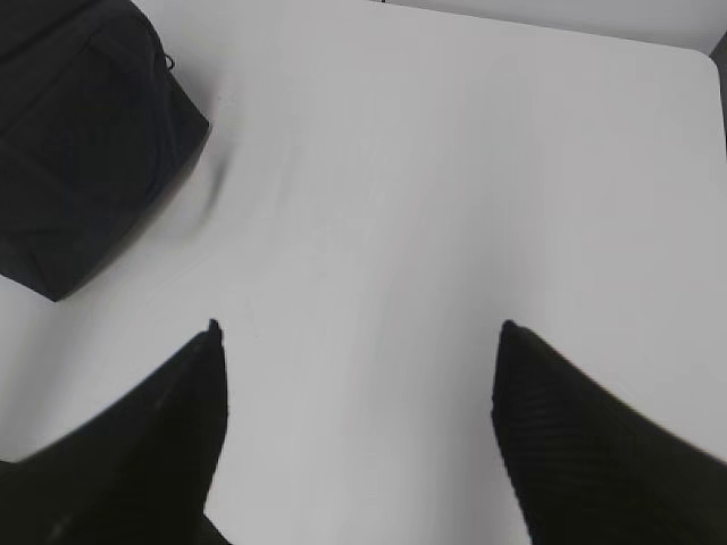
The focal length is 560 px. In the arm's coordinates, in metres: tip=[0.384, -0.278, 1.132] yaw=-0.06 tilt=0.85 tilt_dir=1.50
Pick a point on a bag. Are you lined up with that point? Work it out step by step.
Bag: at (99, 125)
Where the gripper would land if lowered straight down: (346, 468)
Gap right in the image ≈ -0.189 m
Gap up in the image ≈ 0.239 m
Image right, in the arm's axes = (cos(yaw), sin(yaw)) = (cos(-0.06), sin(-0.06)) = (0.998, -0.060)
Image up, in the arm's axes = (-sin(yaw), cos(yaw)) = (0.060, 0.998)
Move = gap right * image right + gap up * image up = -0.189 * (0.998, -0.060) + 0.239 * (0.060, 0.998) = (-0.174, 0.250) m
New position = tip + move = (0.384, -0.278) + (-0.174, 0.250) = (0.210, -0.028) m
Distance to move = sqrt((-0.174)^2 + 0.250^2) = 0.305 m
Lined up (within 0.02 m)? 0.305 >= 0.02, so no
